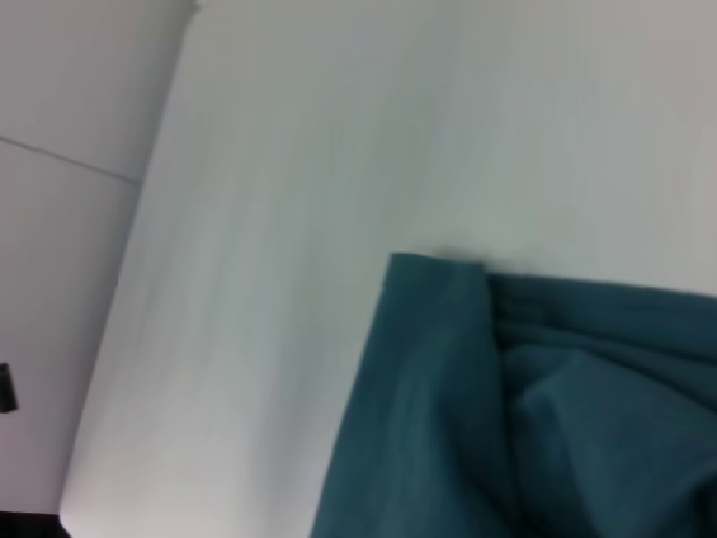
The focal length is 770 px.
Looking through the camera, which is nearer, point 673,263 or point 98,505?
point 673,263

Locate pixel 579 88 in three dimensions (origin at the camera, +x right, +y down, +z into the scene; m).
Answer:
(0.109, -0.090, 0.382)

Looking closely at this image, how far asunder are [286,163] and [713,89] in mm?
376

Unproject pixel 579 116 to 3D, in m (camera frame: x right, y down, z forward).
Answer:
(0.108, -0.075, 0.376)

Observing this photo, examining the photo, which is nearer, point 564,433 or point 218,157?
point 564,433

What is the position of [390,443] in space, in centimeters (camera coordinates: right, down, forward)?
(1.7, 9.4, 41.4)

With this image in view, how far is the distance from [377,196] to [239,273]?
195mm

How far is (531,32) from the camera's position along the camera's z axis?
0.422 meters

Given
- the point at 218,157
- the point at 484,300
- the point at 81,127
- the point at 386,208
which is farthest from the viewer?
the point at 81,127

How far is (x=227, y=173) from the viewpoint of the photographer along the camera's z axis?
74.3 cm

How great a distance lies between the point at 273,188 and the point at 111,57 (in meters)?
0.507

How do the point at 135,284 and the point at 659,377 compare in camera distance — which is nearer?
the point at 659,377

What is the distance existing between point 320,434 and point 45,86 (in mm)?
721

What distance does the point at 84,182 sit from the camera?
1.045 m

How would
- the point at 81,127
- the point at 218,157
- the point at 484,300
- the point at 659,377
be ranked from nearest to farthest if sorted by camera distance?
1. the point at 659,377
2. the point at 484,300
3. the point at 218,157
4. the point at 81,127

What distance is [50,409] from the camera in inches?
41.35

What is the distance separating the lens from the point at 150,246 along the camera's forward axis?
88.5 centimetres

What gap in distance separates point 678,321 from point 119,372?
678 mm

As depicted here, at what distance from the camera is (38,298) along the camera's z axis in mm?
1038

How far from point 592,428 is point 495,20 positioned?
0.819 ft

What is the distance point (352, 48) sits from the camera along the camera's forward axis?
586 mm

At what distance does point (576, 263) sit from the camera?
35.4cm

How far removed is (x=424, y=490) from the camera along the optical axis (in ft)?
1.212
